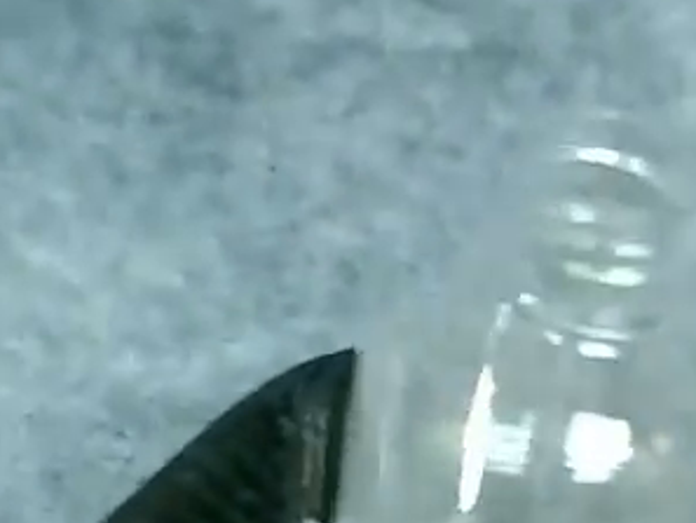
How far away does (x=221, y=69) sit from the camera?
0.114 m

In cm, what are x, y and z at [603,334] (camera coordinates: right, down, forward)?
(2.8, 0.8, 11.4)

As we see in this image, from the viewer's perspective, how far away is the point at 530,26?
0.103 m

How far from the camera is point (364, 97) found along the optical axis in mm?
112

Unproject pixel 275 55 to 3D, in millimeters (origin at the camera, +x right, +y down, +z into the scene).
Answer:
(-8, -22, 111)

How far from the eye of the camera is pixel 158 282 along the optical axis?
13.3cm

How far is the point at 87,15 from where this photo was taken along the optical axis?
0.373 feet

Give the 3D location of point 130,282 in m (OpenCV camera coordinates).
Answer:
(-0.026, 0.002, 0.134)

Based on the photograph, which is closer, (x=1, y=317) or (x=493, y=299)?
(x=493, y=299)

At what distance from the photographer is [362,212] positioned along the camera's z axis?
0.396 ft

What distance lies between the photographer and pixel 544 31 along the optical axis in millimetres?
103

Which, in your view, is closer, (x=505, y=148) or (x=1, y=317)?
(x=505, y=148)

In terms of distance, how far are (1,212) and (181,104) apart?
0.094 feet

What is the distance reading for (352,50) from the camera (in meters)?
0.109

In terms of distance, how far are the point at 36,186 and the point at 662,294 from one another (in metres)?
0.072

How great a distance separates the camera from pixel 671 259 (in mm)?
111

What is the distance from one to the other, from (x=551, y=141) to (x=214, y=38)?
37 mm

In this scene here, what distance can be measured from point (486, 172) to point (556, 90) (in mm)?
13

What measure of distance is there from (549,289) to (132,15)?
0.052 metres

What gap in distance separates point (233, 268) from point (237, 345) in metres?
0.012
